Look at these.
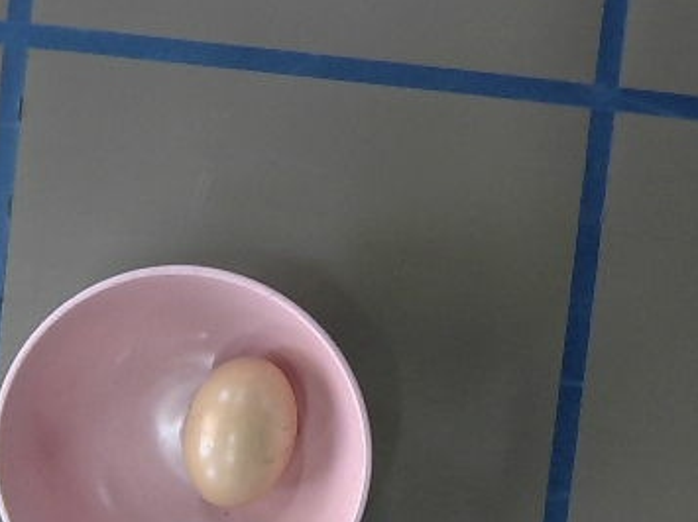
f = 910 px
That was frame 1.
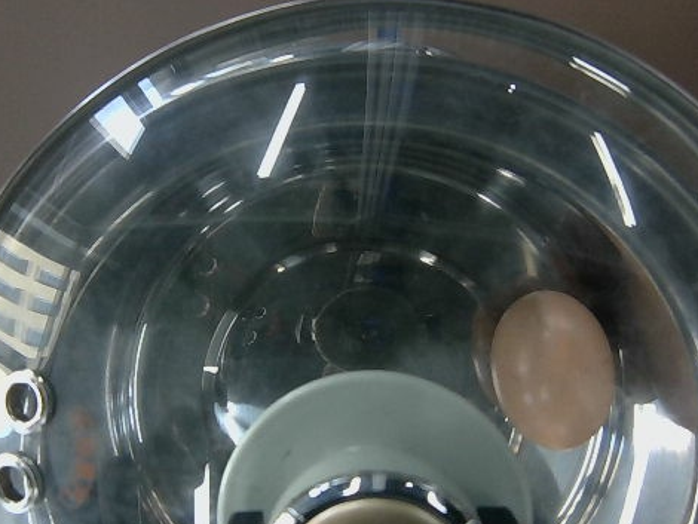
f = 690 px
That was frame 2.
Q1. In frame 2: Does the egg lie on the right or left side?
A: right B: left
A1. A

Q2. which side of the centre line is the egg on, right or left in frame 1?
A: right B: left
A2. B

